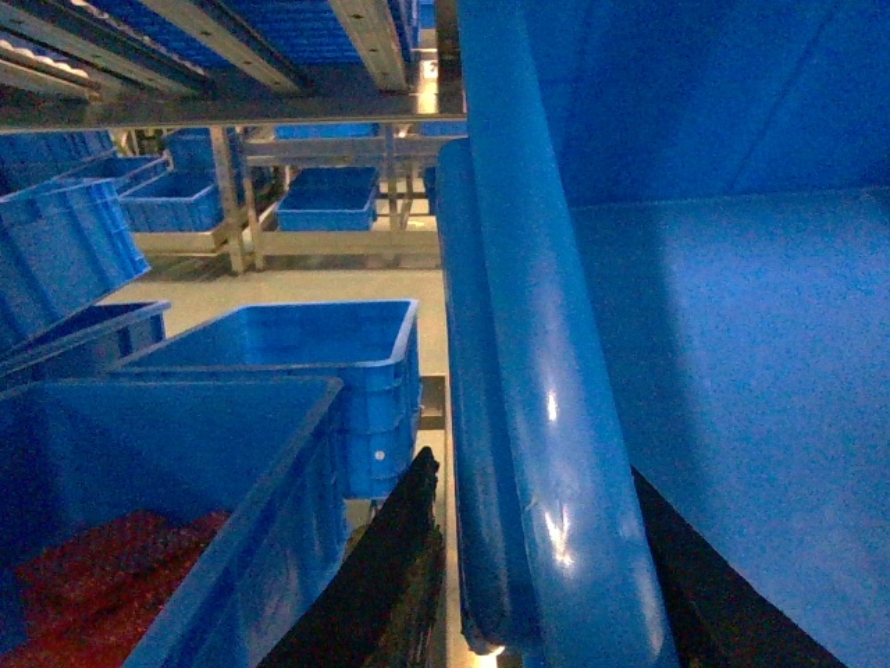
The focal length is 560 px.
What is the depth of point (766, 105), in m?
0.237
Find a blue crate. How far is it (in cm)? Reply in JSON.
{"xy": [288, 507], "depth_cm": 38.4}
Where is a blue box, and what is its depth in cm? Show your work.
Position in the image: (70, 251)
Opposite edges: (23, 191), (76, 312)
Apparent size = sqrt((76 - 23)^2 + (312 - 191)^2) = 132 px
Actual size ≈ 16.7 cm
Distance from the camera = focal length * actual size / apparent size = 560 * 16.7 / 132 = 70.8 cm
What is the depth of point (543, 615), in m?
0.068
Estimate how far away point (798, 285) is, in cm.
27.2
